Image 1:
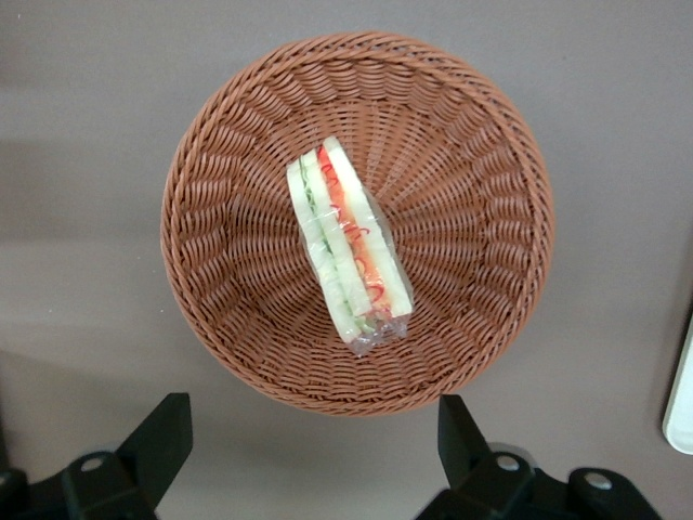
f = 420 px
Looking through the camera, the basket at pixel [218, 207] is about 34 cm away.
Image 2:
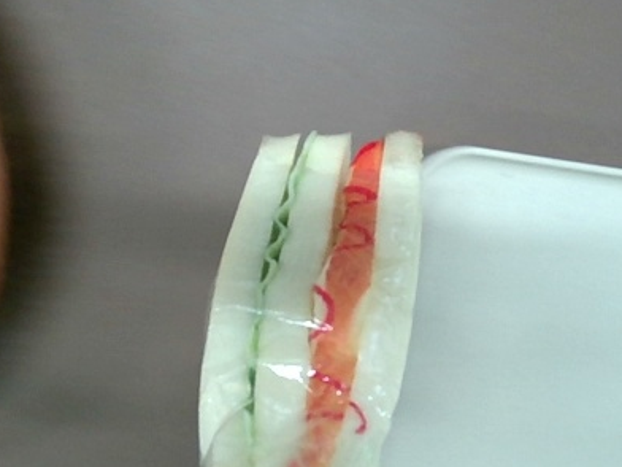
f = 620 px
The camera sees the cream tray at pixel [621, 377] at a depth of 32 cm.
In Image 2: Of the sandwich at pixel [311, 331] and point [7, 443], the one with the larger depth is point [7, 443].
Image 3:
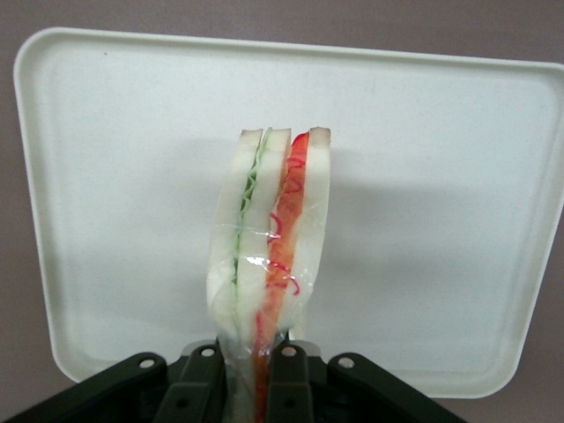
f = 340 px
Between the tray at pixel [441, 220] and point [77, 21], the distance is 29 cm.
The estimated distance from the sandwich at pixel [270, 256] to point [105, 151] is 17 cm.
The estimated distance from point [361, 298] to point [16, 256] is 27 cm.
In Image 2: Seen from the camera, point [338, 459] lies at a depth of 13 cm.
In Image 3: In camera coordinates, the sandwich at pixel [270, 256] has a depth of 14 cm.
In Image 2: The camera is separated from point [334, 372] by 14 cm.
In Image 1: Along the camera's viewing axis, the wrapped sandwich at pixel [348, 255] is 27 cm out.
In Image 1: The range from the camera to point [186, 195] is 31 cm.
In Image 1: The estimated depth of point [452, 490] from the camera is 9 cm.
